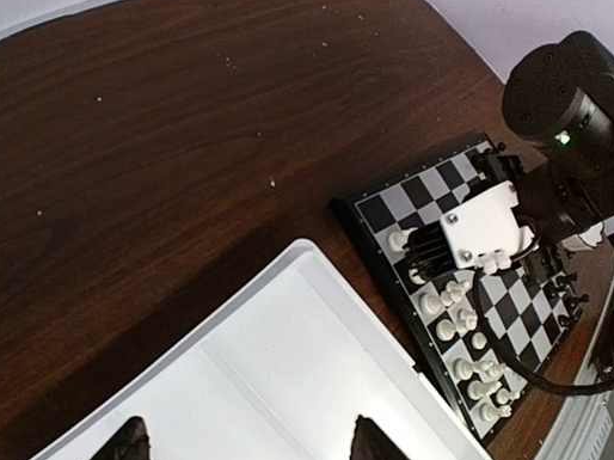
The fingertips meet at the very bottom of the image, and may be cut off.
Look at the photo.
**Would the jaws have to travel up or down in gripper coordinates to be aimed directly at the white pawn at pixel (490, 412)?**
Down.

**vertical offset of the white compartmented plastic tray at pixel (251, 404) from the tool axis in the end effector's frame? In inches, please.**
Down 5.6 in.

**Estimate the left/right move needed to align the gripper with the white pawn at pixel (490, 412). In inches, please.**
Right 8.7 in.

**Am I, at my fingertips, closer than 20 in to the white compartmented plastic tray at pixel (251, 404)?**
Yes.

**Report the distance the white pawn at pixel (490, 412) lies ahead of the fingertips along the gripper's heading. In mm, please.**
Approximately 142 mm.

